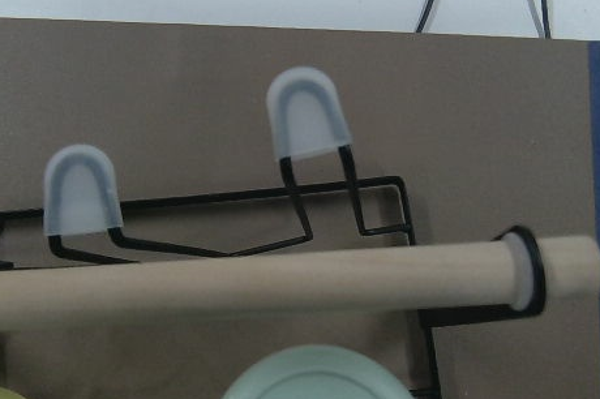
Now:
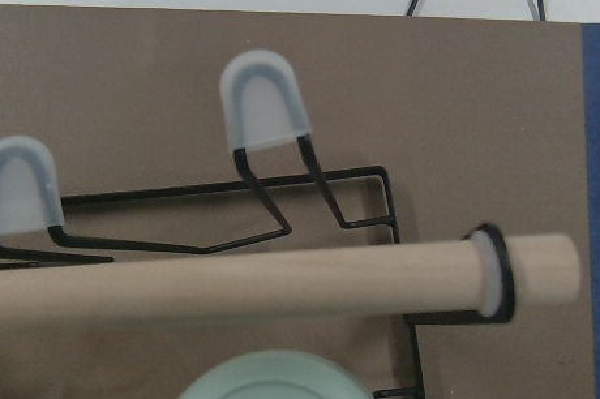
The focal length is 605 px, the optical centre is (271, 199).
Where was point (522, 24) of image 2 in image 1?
[530, 41]
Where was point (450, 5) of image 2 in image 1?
[459, 22]
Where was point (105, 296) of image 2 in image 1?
[172, 290]
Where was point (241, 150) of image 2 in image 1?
[287, 159]
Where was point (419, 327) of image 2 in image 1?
[435, 330]
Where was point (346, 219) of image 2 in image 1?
[365, 226]
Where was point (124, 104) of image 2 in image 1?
[150, 116]
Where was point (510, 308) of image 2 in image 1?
[541, 302]
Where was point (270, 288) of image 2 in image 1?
[323, 283]
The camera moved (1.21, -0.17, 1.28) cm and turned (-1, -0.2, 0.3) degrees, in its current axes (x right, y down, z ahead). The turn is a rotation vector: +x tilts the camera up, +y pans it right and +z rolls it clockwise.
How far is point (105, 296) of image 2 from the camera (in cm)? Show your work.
Same point in image 1: (172, 290)
Lens distortion: small
With the camera's turn undone = (172, 290) rotated by (1, 0.2, -0.3) degrees = (175, 280)
Parallax in x = 175 - 105 = 70 px
Pixels from centre = 175 - 271 = -96 px
Depth = (focal length * move right - pixels from centre * move ahead) / parallax = (605 * 1.21 - (-96) * 1.28) / 70 = (732.05 - (-122.88)) / 70 = 854.93 / 70 = 12.2 cm
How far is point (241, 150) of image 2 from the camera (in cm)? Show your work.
Same point in image 1: (287, 159)
Lens distortion: small
With the camera's turn undone = (287, 159) rotated by (1, 0.2, -0.3) degrees = (289, 148)
Parallax in x = 289 - 241 = 48 px
Pixels from centre = 289 - 271 = 18 px
Depth = (focal length * move right - pixels from centre * move ahead) / parallax = (605 * 1.21 - 18 * 1.28) / 48 = (732.05 - 23.04) / 48 = 709.01 / 48 = 14.8 cm
